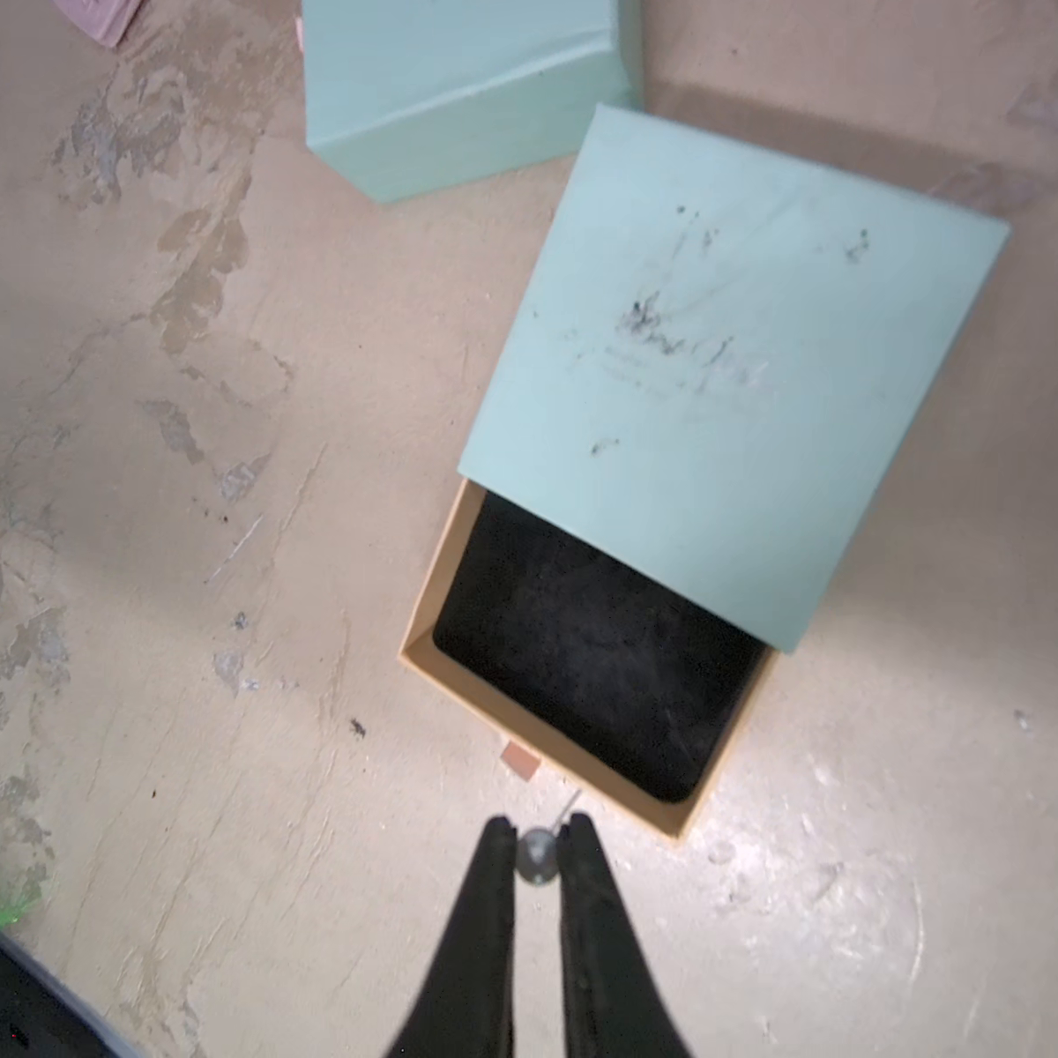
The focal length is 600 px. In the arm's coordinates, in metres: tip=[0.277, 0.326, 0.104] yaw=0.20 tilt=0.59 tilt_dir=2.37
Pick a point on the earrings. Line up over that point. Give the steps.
Earrings: pixel (538, 859)
Where the gripper would land: (630, 733)
Gap right in the image ≈ 0.002 m
Gap up in the image ≈ 0.004 m
Image right, in the arm's axes = (cos(yaw), sin(yaw)) = (cos(0.20), sin(0.20)) = (0.980, 0.199)
Image up, in the arm's axes = (-sin(yaw), cos(yaw)) = (-0.199, 0.980)
Move = gap right * image right + gap up * image up = 0.002 * (0.980, 0.199) + 0.004 * (-0.199, 0.980) = (0.001, 0.004) m
Target = tip + move = (0.277, 0.326) + (0.001, 0.004) = (0.278, 0.330) m
Distance to move = sqrt(0.001^2 + 0.004^2) = 0.004 m
Lined up already (within 0.02 m)? 0.004 < 0.02, so yes
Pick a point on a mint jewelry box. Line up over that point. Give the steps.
Mint jewelry box: pixel (726, 365)
Where the gripper would land: (630, 733)
Gap right in the image ≈ 0.026 m
Gap up in the image ≈ 0.086 m
Image right, in the arm's axes = (cos(yaw), sin(yaw)) = (cos(0.20), sin(0.20)) = (0.980, 0.199)
Image up, in the arm's axes = (-sin(yaw), cos(yaw)) = (-0.199, 0.980)
Move = gap right * image right + gap up * image up = 0.026 * (0.980, 0.199) + 0.086 * (-0.199, 0.980) = (0.008, 0.089) m
Target = tip + move = (0.277, 0.326) + (0.008, 0.089) = (0.285, 0.415) m
Distance to move = sqrt(0.008^2 + 0.089^2) = 0.089 m
Lined up already (within 0.02 m)? 0.089 >= 0.02, so no
